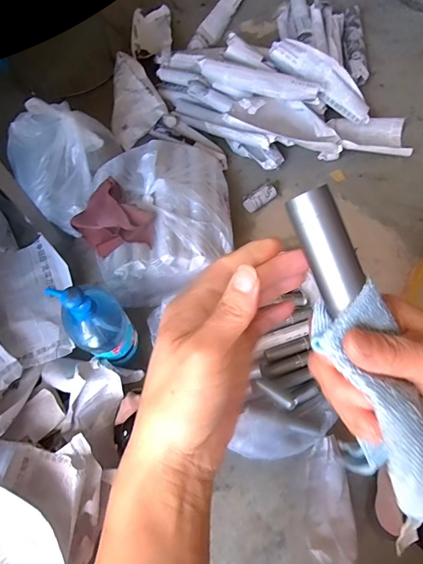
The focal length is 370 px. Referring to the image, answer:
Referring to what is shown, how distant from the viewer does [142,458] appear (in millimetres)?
193

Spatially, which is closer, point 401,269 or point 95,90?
point 401,269

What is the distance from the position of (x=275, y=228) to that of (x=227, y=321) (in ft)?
2.252

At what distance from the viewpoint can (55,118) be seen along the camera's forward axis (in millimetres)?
688

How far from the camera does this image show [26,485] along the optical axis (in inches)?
22.34

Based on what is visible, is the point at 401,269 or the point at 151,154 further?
the point at 401,269

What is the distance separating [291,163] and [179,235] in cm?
37.1

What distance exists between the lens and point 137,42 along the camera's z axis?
1.032 metres

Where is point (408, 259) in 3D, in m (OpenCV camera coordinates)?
(0.425, -0.048, 0.798)

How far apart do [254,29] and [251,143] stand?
17.90 inches

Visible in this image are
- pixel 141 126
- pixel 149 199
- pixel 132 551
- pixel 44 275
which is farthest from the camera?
pixel 141 126

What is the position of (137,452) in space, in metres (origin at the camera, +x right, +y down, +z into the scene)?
(-0.039, 0.090, 0.195)

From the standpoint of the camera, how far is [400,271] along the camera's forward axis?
780 mm

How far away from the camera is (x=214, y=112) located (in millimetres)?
882

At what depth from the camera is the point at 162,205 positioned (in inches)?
27.32

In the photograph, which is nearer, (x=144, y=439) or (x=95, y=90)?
(x=144, y=439)

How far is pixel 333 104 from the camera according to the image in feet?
2.830

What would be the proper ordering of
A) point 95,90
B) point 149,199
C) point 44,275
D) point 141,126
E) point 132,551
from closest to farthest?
point 132,551 < point 149,199 < point 44,275 < point 141,126 < point 95,90

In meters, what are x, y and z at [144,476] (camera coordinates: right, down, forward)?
(-0.035, 0.100, 0.191)

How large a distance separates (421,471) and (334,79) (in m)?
0.874

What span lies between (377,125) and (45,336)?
0.879 metres

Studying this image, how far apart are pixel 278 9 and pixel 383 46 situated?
324 mm

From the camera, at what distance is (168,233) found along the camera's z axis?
0.673 m
